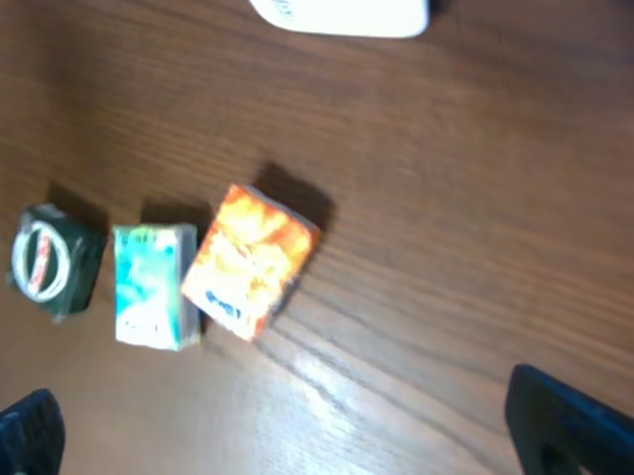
Q: How far away along the pointing direction is the yellow snack packet from the gripper fingertips (centimeters)? Round it. Just the number.
A: 15
